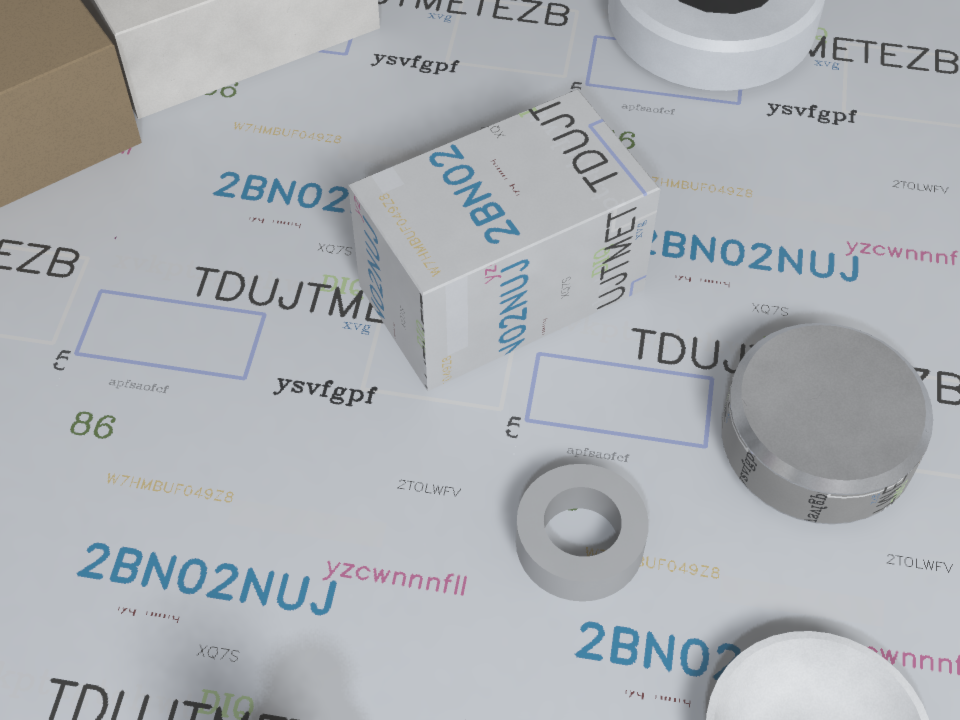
(1) Checking: how far is the can located at (826, 423) from my camera right now, in inches?
Solution: ~23.5 inches
(2) hey which is further back, point (265, 154) or the box located at (503, 236)
Solution: Point (265, 154)
(3) Let me know the depth of point (744, 694). In inches, please.
Solution: ~22.0 inches
(4) How far does point (541, 167) lie from the point of view of this shot, in inches?
Solution: ~24.5 inches
(5) In three-dimensional space, how far apart are the can located at (826, 423) and the box located at (503, 236), in inches?
Solution: ~6.1 inches
(6) what depth is point (640, 509) at
In inches, please.
Solution: ~23.3 inches
